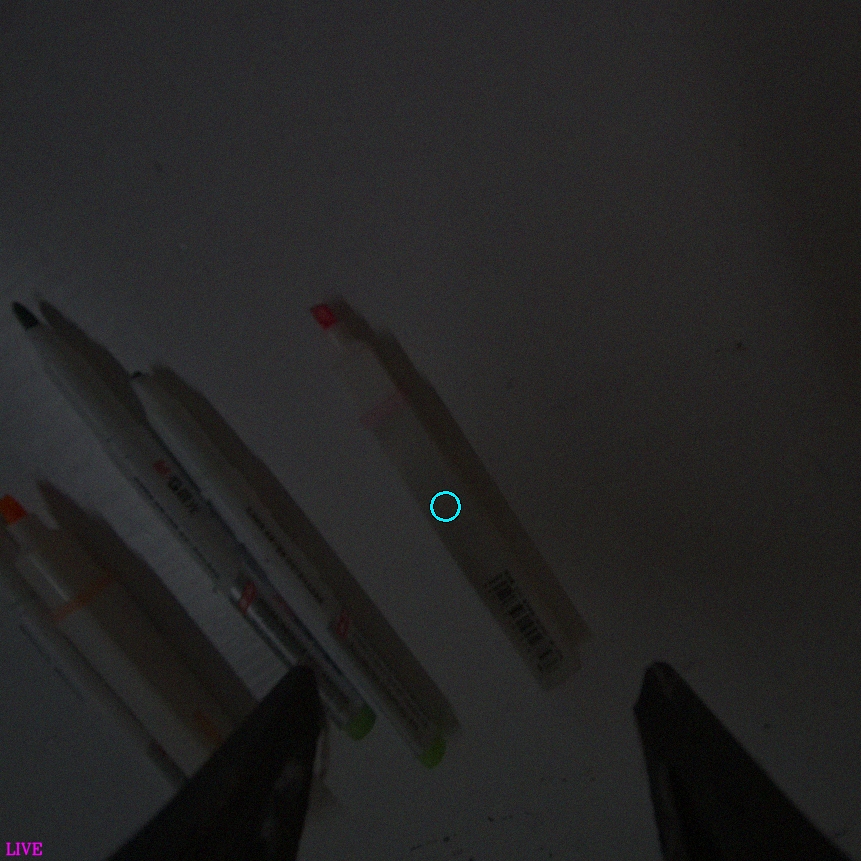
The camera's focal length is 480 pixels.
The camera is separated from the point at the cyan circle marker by 5.2 in.
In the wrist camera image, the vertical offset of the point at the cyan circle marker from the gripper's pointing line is 0.3 in up.
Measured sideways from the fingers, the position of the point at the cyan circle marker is 0.3 in left.
